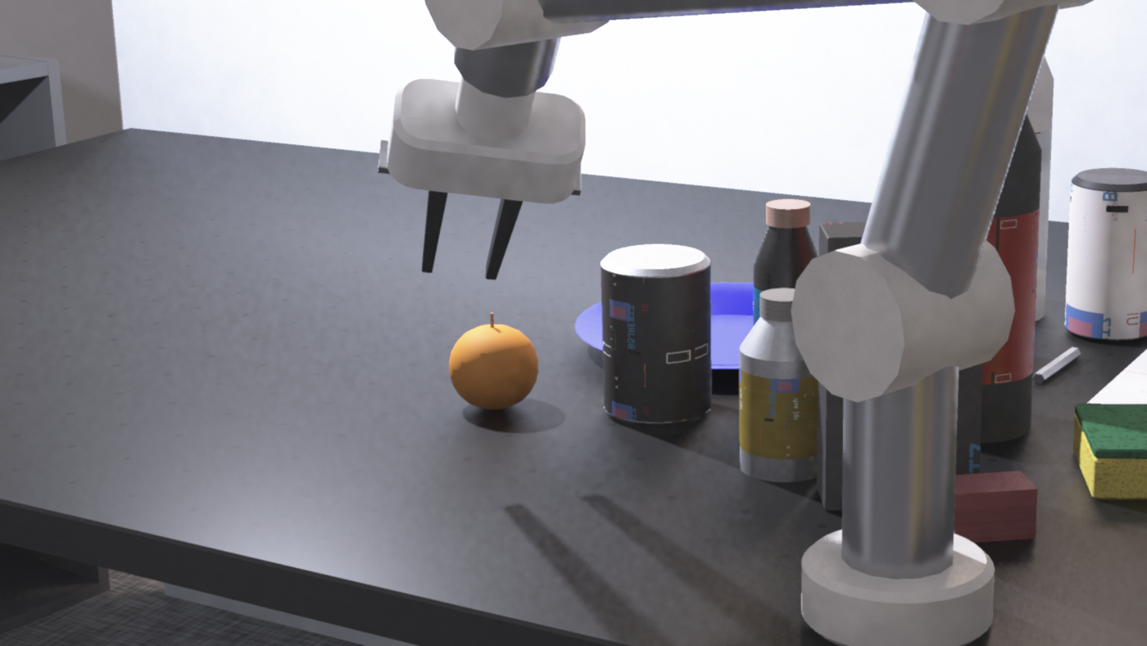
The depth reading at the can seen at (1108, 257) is 1.49 meters.
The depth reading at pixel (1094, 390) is 1.41 meters.
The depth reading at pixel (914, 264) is 0.97 meters.
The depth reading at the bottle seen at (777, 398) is 1.24 meters.
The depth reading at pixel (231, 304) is 1.68 meters.
